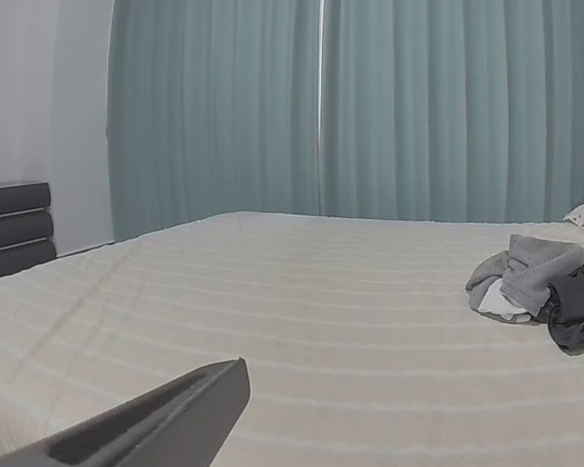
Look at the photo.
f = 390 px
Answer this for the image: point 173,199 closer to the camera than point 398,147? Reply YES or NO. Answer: NO
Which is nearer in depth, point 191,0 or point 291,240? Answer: point 291,240
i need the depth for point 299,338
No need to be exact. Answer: 2 ft
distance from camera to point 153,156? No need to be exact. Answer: 8 ft
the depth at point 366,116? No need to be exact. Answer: 6 ft
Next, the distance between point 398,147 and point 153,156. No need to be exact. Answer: 5 ft
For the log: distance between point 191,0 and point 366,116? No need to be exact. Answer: 5 ft
